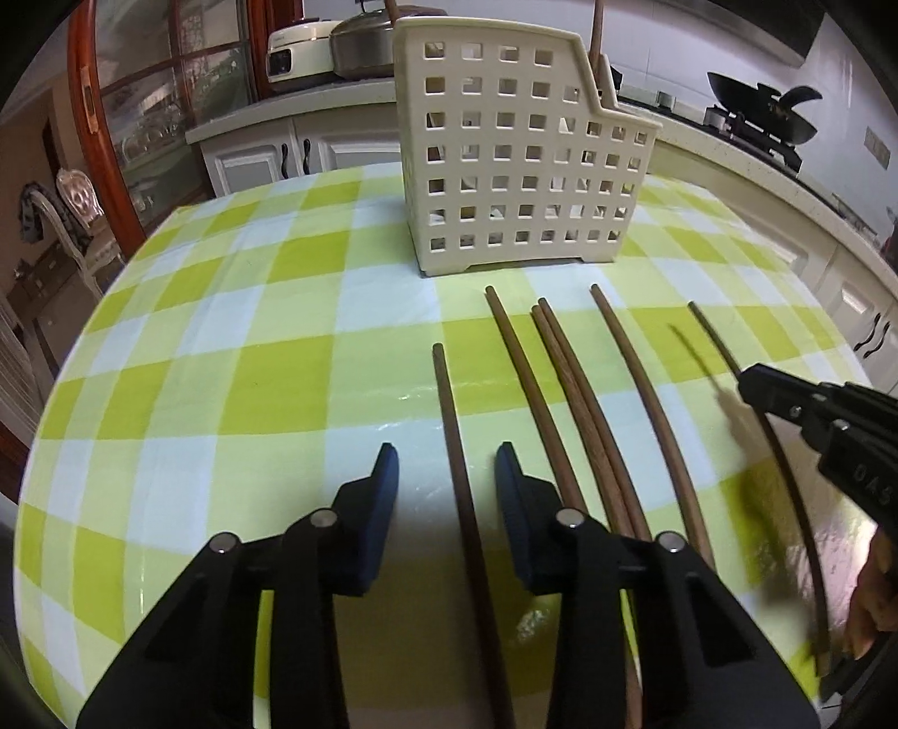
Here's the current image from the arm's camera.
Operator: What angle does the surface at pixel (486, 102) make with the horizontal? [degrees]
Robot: 88°
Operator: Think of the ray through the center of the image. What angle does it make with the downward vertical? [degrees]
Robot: 39°
